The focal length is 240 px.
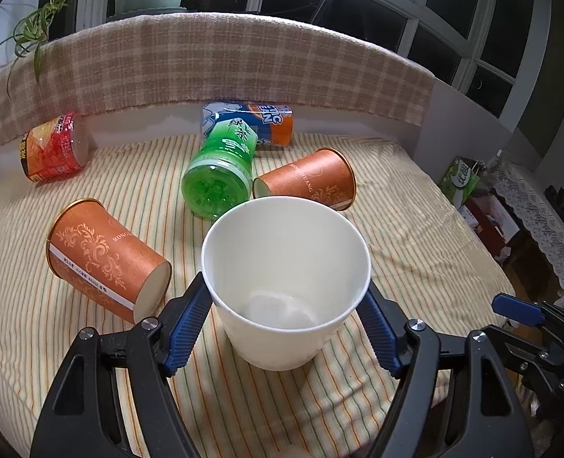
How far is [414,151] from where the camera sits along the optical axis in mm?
536

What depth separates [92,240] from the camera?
0.378 feet

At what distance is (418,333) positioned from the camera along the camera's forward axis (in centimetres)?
6.8

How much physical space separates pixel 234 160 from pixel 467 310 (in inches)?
13.16

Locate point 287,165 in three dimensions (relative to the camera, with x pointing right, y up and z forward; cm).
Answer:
(0.5, 6.1, 22.3)

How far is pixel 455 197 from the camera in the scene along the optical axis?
0.685 meters

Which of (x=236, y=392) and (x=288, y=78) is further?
(x=288, y=78)

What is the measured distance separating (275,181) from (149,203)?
142mm

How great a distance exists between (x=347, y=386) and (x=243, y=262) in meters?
0.131

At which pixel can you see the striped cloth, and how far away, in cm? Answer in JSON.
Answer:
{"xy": [415, 242], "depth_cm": 29.1}

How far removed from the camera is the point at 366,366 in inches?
6.59

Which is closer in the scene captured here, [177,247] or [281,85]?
[177,247]

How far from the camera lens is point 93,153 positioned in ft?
0.851

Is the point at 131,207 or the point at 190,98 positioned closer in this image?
the point at 131,207

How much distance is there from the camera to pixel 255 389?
0.140 meters

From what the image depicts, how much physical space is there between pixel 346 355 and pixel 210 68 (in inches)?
14.38

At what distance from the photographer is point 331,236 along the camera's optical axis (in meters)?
0.128

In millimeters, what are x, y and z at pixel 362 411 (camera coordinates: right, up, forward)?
(64, -147, 138)
